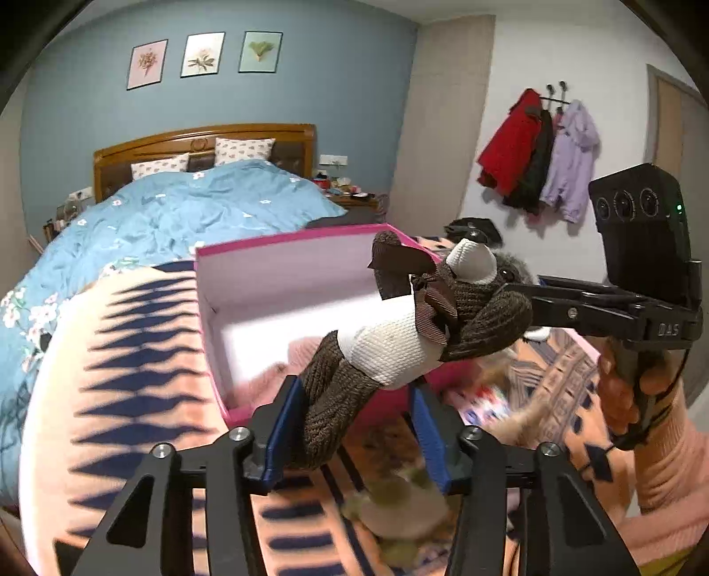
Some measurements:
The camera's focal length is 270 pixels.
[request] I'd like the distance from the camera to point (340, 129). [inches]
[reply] The distance from the camera to point (340, 129) is 74.5 inches.
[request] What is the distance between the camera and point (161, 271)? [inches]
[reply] The camera sees point (161, 271) at a depth of 16.9 inches.
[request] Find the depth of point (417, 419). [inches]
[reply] Point (417, 419) lies at roughly 3.9 inches from the camera.
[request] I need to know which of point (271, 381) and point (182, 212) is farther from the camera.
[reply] Of the two, point (271, 381) and point (182, 212), the farther is point (182, 212).
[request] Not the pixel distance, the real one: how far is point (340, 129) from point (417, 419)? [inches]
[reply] A straight line from point (340, 129) to point (417, 419) would be 93.8 inches long.
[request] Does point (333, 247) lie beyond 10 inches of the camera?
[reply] Yes.
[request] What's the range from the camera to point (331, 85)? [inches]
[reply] The distance between the lens and point (331, 85) is 63.5 inches.
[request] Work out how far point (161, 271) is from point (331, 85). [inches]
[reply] The real-world distance between point (161, 271) and point (331, 85) is approximately 82.7 inches.
